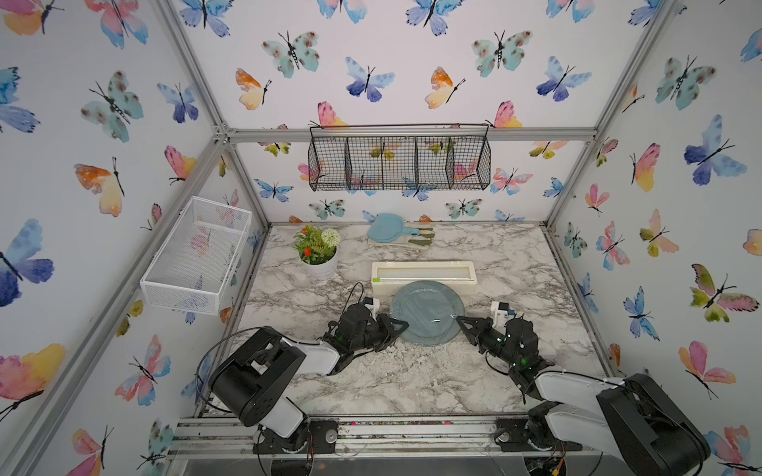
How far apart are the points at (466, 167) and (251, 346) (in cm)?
84.8
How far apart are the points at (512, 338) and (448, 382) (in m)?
0.26
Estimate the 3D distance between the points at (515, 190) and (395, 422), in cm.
90.6
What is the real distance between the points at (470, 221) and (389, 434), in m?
0.86
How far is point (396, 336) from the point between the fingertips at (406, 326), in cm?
7.7
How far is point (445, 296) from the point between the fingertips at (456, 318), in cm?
8.2
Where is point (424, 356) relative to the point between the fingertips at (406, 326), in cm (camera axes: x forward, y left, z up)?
1.9, -5.3, -9.5
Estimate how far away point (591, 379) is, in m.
0.53
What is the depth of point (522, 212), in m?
1.23
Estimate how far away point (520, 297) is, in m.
1.02
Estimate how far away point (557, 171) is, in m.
1.07
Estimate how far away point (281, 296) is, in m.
1.02
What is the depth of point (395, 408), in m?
0.80
